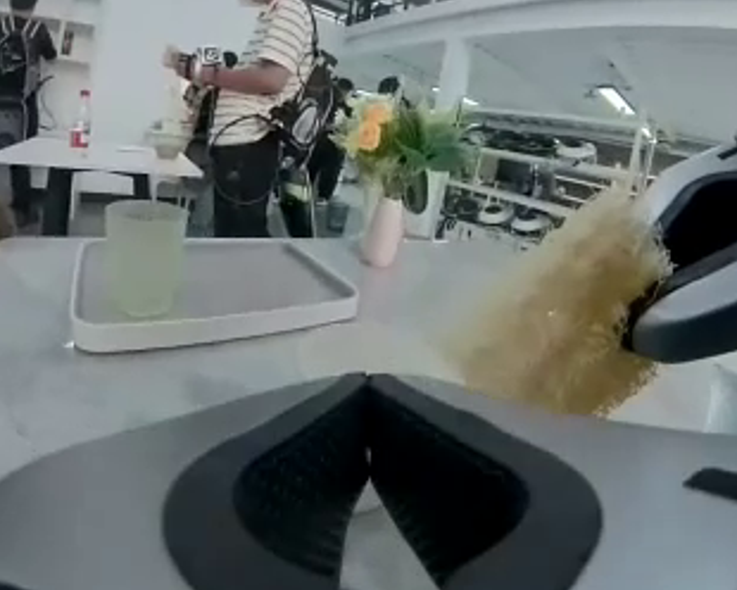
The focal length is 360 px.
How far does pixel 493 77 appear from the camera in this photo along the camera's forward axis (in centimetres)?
370.8

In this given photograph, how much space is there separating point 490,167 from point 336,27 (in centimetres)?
321.9

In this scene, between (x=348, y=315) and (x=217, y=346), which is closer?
(x=217, y=346)

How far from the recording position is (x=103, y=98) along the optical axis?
2166 millimetres

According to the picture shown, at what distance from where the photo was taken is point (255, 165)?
3.934 ft

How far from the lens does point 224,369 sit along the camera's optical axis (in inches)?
12.06

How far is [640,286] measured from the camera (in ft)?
0.343

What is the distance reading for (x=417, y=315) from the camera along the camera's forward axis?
49.0cm

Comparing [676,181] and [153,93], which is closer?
[676,181]

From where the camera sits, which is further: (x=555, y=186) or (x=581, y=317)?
(x=555, y=186)

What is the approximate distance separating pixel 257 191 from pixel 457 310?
0.987 meters

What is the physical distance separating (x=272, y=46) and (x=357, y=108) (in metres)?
0.797

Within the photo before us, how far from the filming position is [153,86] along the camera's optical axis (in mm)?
2374

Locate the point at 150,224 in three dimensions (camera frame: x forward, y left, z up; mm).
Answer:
(291, 197, 56)

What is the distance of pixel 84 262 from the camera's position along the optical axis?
361 mm

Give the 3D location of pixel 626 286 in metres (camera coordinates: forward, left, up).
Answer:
(0.106, -0.085, -0.001)

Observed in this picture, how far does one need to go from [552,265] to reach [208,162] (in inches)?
55.03

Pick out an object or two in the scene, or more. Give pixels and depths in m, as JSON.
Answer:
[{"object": "brush", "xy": [564, 308], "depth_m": 0.115}]
